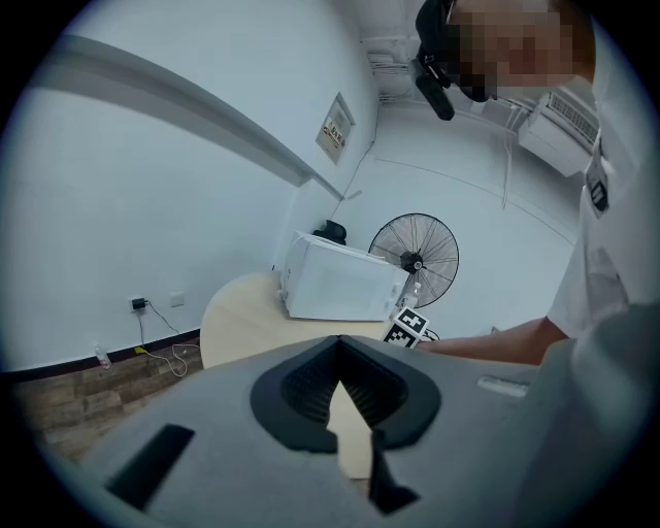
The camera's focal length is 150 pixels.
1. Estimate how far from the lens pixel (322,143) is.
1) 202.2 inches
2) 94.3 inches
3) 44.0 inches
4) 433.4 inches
3)
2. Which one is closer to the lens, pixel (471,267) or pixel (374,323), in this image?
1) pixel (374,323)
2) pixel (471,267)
1)
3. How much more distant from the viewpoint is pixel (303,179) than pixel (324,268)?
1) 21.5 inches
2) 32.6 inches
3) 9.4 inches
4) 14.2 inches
2)
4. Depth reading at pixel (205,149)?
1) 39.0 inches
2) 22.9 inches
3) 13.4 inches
2)
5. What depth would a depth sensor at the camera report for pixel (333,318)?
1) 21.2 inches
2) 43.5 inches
1)
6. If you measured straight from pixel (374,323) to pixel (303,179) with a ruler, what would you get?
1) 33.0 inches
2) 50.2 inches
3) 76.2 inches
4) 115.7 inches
2)
